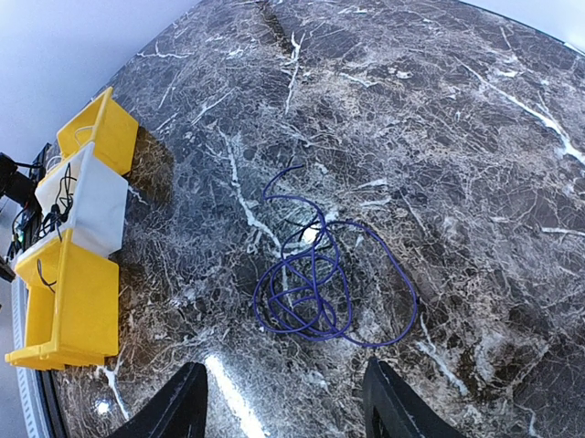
Looking at this photo, what's the depth of the spot at [163, 212]? About 12.6 inches from the camera.
How far does the spot at [420, 234] lie from the point of view of this shot? Estimated at 8.0 inches.
Which is the closer of the two, the spot at [98, 374] or the spot at [281, 42]? The spot at [98, 374] sits closer.
For this image, determine the depth of the spot at [529, 134]. It's roughly 7.6 inches from the lens.
